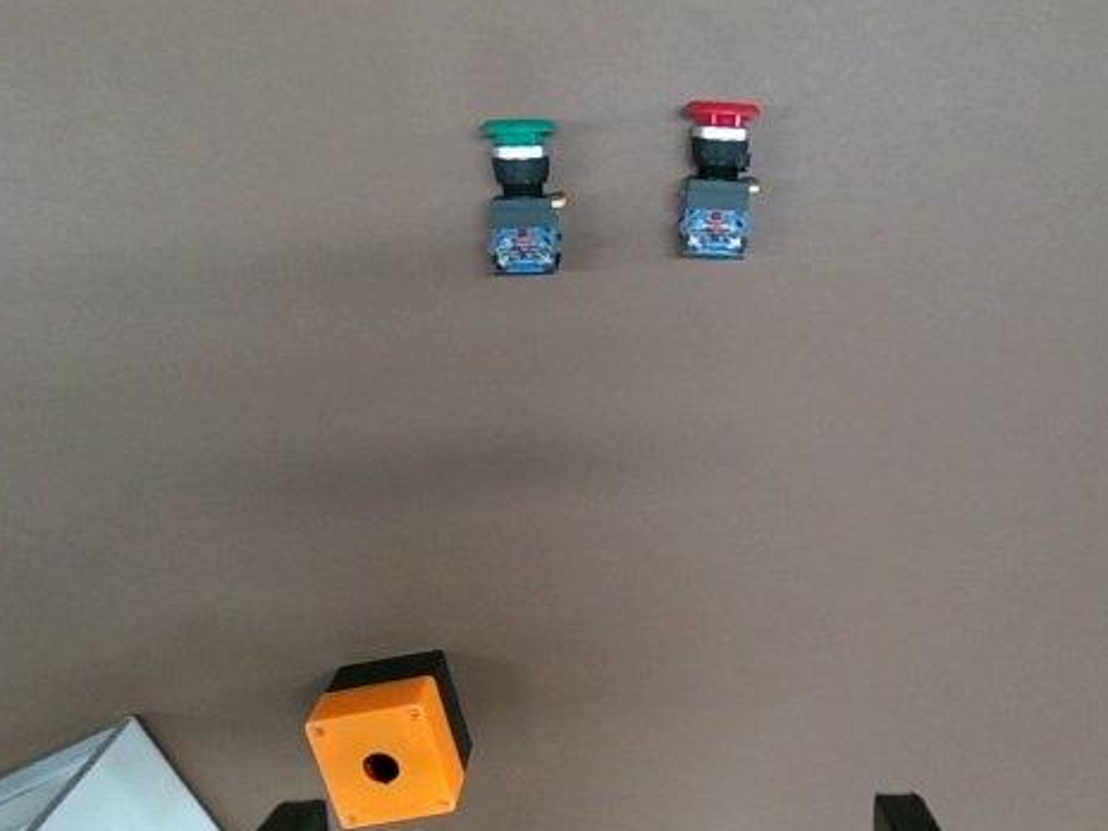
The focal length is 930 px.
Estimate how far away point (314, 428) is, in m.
0.547
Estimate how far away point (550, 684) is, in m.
0.606
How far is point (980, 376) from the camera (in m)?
0.540
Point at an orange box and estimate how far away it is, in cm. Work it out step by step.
Pixel: (385, 729)
Endpoints: (374, 663), (403, 821)
Size in the image = √((403 - 374)² + (821 - 663)²) = 161 px
Actual size ≈ 9.8 cm
Distance from the camera = focal length · actual size / size in the image = 930 · 9.8 / 161 = 56.6 cm
